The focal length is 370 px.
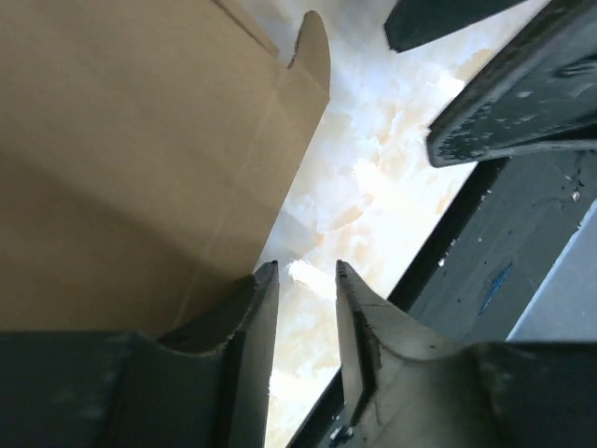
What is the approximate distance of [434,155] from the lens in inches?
3.94

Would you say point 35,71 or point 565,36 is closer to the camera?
point 565,36

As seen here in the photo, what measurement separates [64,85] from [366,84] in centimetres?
11.0

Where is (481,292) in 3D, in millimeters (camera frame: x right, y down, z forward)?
(120, 46, 244)

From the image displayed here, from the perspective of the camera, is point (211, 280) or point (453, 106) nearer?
point (453, 106)

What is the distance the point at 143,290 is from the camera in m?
0.12

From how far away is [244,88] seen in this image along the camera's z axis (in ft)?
0.40

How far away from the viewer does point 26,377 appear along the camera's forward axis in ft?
0.10

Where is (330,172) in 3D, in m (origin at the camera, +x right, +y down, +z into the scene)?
(0.012, -0.023, 0.159)

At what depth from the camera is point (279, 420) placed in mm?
192

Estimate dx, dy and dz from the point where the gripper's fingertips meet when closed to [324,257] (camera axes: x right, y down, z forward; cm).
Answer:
(0.9, -0.4, 2.3)

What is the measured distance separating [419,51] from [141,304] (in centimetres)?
15.5

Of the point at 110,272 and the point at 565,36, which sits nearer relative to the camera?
the point at 565,36

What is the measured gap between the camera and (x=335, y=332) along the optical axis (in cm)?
19.2

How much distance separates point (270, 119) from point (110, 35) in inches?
2.13

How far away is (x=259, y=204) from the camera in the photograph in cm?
13.9

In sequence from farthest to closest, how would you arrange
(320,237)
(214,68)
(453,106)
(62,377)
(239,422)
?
(320,237), (214,68), (453,106), (239,422), (62,377)

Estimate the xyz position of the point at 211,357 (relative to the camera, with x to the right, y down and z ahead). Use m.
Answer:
(-0.013, 0.019, 0.051)

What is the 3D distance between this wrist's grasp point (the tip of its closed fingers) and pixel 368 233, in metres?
0.05

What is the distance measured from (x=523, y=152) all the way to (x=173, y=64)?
0.10 m

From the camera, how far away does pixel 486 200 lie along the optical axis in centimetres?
21.9

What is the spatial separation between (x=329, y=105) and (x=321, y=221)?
50mm

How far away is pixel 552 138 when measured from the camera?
0.10m

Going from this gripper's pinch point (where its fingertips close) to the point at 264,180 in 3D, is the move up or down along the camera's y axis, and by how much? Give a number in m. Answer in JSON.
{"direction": "up", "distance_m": 0.036}

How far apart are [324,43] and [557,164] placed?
0.19 metres

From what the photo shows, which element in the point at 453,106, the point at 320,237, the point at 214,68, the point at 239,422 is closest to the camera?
the point at 239,422

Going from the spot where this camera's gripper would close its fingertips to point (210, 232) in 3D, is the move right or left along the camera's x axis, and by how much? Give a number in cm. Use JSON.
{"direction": "left", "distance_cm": 3.4}
